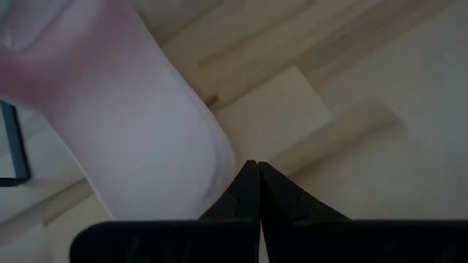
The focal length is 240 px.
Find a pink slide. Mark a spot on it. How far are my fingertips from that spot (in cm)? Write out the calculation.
Where the fingertips would meet: pixel (257, 175), depth ≈ 11.0 cm
Pink slide: pixel (88, 71), depth ≈ 16.5 cm
Forward = object depth − fingertip depth = 16.5 − 11.0 = 5.5 cm
Right of the fingertips ≈ -11.4 cm
Down from the fingertips ≈ -6.3 cm
Total distance = √(forward² + right² + down²) = √(5.5² + (-11.4)² + (-6.3)²) = 14.1 cm
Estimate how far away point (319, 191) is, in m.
0.128
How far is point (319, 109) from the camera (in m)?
0.137
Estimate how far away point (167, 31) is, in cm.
17.5
